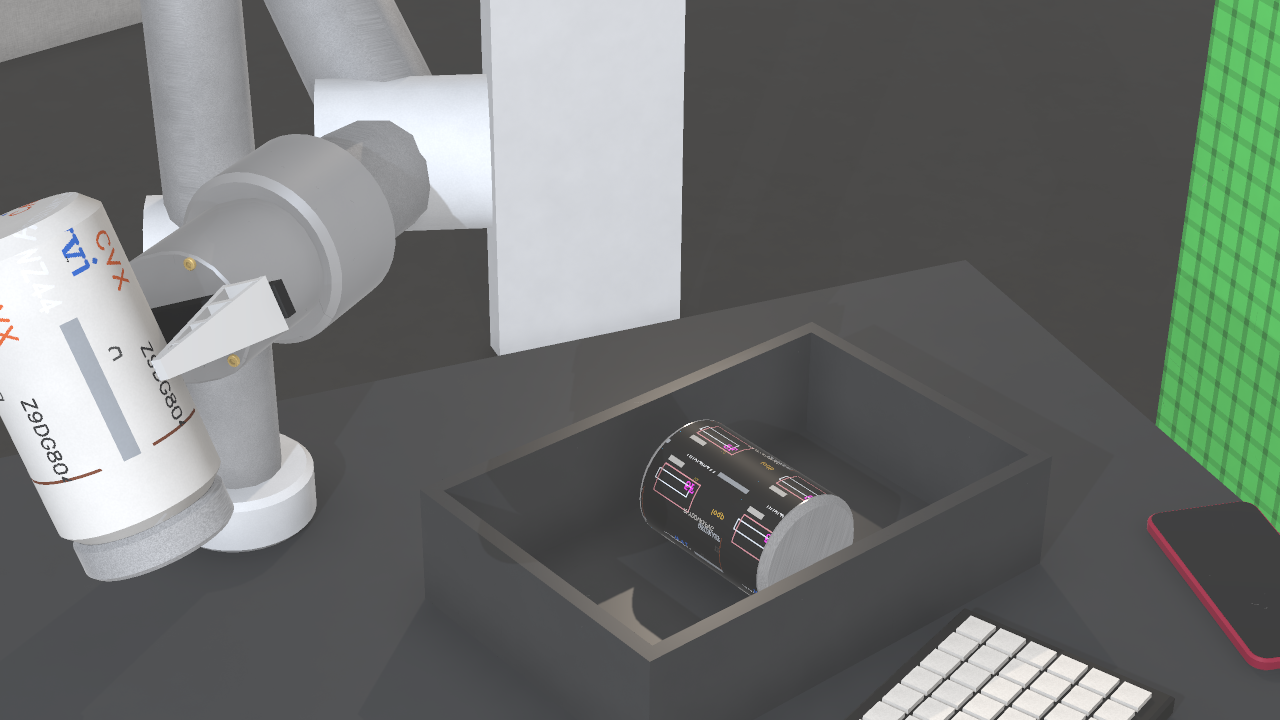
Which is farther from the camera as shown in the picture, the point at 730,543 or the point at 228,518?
the point at 730,543

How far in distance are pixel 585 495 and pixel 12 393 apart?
0.602 m

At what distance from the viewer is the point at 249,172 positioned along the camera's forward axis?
2.980 feet

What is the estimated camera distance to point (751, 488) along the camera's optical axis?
1300mm

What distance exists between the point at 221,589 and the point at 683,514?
0.887 feet

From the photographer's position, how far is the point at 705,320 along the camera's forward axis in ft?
5.296

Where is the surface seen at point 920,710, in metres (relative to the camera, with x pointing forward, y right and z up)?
(1.223, 0.148, -0.184)

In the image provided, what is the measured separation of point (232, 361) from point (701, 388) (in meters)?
0.560

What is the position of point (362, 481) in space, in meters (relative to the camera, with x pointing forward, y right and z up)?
(1.438, -0.172, -0.075)

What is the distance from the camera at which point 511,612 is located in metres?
1.260

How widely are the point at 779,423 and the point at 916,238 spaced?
2227 mm

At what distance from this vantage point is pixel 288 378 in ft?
10.743

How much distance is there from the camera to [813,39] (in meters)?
4.342

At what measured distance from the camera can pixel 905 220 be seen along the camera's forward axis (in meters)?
3.707

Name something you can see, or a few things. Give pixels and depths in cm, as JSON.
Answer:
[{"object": "jar", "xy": [99, 396], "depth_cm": 80.4}, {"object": "phone", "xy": [1229, 571], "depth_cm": 134.8}]

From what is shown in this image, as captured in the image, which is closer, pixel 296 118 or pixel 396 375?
pixel 396 375

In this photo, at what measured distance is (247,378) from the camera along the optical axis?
1.333m

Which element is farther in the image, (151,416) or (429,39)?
(429,39)
